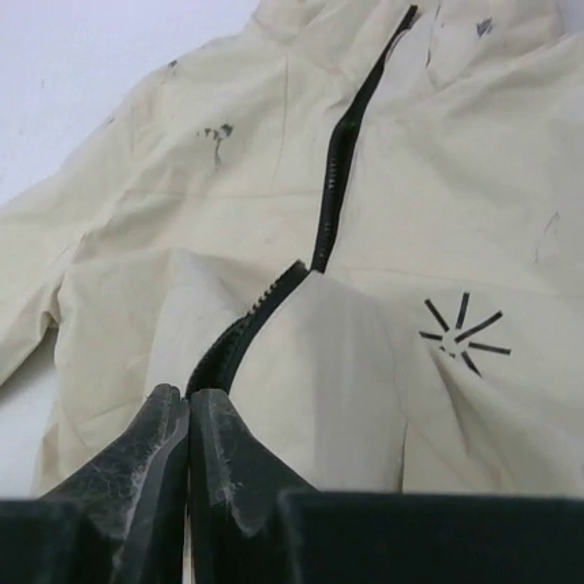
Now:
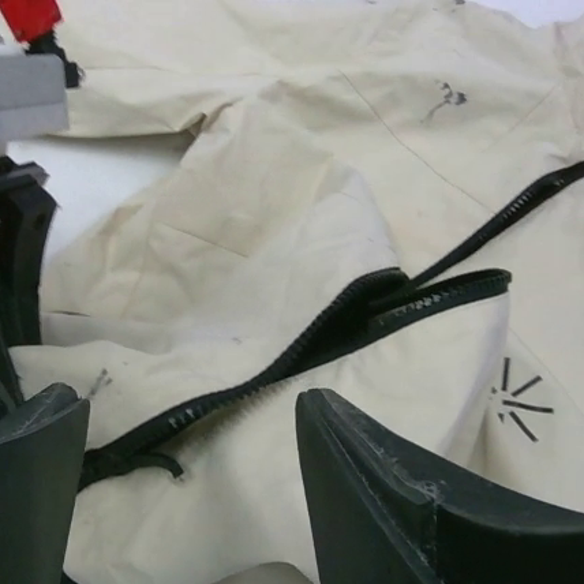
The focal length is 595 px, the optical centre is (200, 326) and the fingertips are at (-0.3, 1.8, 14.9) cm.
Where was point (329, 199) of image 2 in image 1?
[167, 298]
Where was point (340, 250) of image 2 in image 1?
[181, 344]
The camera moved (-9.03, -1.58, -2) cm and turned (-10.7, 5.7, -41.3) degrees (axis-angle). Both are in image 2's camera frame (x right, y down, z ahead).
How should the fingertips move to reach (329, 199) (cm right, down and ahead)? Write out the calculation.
Same point in image 1: (167, 298)
Lens distortion: small
With the camera's turn undone = (167, 298) rotated by (10.7, -5.7, 41.3) degrees = (178, 157)
Disparity in x = 178 - 329 = -151 px
Pixels from centre = 178 - 200 = -22 px
Depth = (focal length · move right - pixels from centre · move ahead) / disparity = (595 · (-9.03) - (-22) · (-2)) / (-151) = (-5372.85 - 44) / (-151) = -5416.85 / (-151) = 35.9 cm
Right of the camera = (x - centre x) · depth / focal length = (329 - 200) · 35.9 / 595 = 7.8 cm
Down from the camera = (y - centre y) · depth / focal length = (199 - 326) · 35.9 / 595 = -7.7 cm
Offset = (right, down, depth) - fingertips = (7.8, -7.7, 35.9) - (-0.3, 1.8, 14.9) = (8.1, -9.5, 21.0) cm
Between the fingers? no
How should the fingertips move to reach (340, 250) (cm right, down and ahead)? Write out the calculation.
Same point in image 1: (181, 344)
Lens distortion: small
With the camera's turn undone = (181, 344) rotated by (10.7, -5.7, 41.3) degrees = (157, 203)
Disparity in x = 157 - 340 = -183 px
Pixels from centre = 157 - 200 = -43 px
Depth = (focal length · move right - pixels from centre · move ahead) / disparity = (595 · (-9.03) - (-43) · (-2)) / (-183) = (-5372.85 - 86) / (-183) = -5458.85 / (-183) = 29.8 cm
Right of the camera = (x - centre x) · depth / focal length = (340 - 200) · 29.8 / 595 = 7.0 cm
Down from the camera = (y - centre y) · depth / focal length = (250 - 326) · 29.8 / 595 = -3.8 cm
Offset = (right, down, depth) - fingertips = (7.0, -3.8, 29.8) - (-0.3, 1.8, 14.9) = (7.3, -5.6, 14.9) cm
Between the fingers? no
